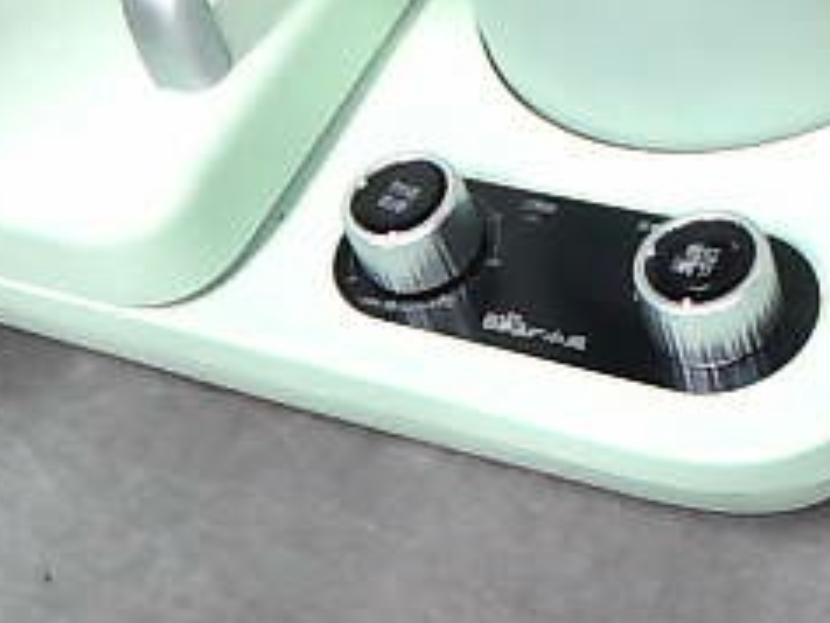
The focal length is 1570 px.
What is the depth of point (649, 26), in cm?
38.7
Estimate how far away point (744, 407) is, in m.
0.374
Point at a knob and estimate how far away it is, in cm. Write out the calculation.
Pixel: (415, 225)
Opposite edges: (379, 166), (446, 285)
Apparent span = sqrt((446 - 379)^2 + (285 - 166)^2) = 137 px
Real span: about 3.7 cm
Depth = focal length * real span / apparent span = 1570 * 3.7 / 137 = 42.4 cm
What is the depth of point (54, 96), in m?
0.450
